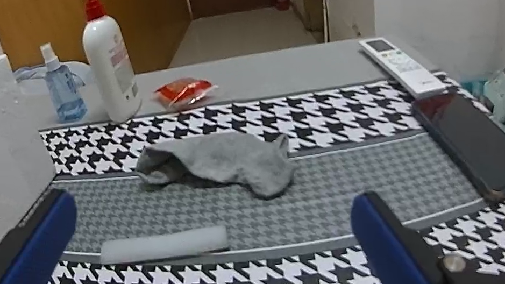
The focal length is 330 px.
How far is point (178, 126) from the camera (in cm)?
41.8
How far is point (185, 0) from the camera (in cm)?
379.9
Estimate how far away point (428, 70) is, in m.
0.402
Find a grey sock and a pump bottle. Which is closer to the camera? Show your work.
Grey sock: at (218, 163), depth ~ 31.7 cm
Pump bottle: at (109, 66), depth ~ 42.0 cm
Compare the depths: 31.7 < 42.0
Closer to the camera: grey sock
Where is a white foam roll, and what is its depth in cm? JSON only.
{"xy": [165, 242], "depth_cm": 24.3}
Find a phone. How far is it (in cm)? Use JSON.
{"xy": [476, 146], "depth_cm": 24.2}
